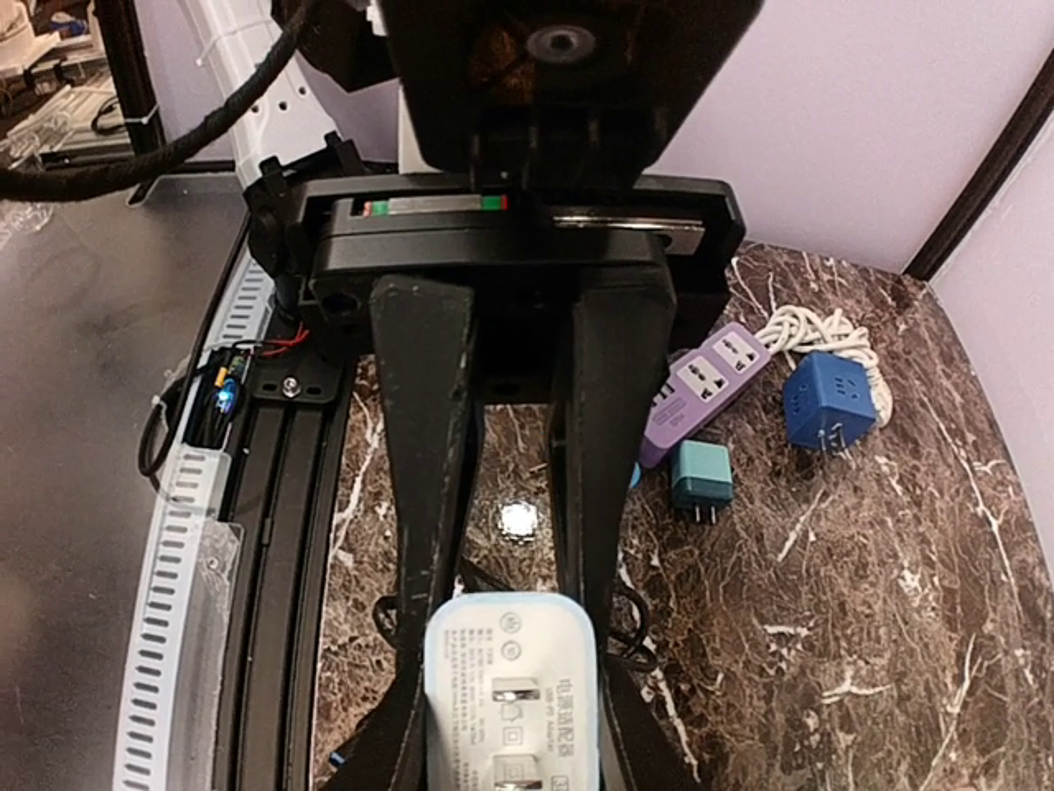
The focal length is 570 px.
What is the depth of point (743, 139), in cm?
52.6
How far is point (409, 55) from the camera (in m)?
0.055
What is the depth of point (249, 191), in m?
0.309
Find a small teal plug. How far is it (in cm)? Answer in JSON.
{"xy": [704, 478], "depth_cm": 37.9}
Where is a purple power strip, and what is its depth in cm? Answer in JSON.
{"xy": [717, 384], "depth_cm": 42.3}
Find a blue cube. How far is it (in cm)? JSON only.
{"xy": [832, 401], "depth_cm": 39.5}
